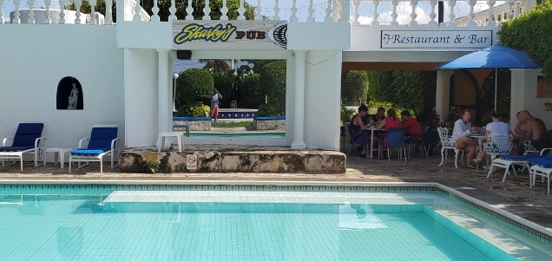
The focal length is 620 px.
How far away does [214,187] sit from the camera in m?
11.2

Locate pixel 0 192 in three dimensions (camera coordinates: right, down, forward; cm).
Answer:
(-498, 113, 1083)

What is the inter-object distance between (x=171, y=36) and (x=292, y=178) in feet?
12.8

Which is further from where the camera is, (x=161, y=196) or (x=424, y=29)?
(x=424, y=29)

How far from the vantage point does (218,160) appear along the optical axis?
12.7 m

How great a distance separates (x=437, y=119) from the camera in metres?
18.5

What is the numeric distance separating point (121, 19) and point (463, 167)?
8102mm

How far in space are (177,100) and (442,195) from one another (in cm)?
649

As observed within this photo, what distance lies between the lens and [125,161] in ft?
40.8

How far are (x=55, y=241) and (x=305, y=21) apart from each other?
736 centimetres

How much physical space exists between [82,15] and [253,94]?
443 cm

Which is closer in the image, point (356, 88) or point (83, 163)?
point (83, 163)

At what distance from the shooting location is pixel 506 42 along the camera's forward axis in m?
14.3

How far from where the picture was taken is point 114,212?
9.55 meters

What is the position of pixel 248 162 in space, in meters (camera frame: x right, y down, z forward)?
(-0.57, 0.66, 12.73)

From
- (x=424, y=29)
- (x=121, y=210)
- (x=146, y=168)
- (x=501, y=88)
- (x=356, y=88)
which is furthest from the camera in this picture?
(x=356, y=88)

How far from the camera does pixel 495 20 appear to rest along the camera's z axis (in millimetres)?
14863

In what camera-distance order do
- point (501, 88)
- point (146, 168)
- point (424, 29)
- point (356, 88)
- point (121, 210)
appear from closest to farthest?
1. point (121, 210)
2. point (146, 168)
3. point (424, 29)
4. point (501, 88)
5. point (356, 88)

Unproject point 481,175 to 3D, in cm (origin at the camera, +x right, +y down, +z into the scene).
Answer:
(411, 90, 1276)

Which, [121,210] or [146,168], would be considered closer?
[121,210]

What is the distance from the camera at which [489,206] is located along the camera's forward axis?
30.2 feet

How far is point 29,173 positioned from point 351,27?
7385mm

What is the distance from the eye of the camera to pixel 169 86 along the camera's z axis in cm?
1399
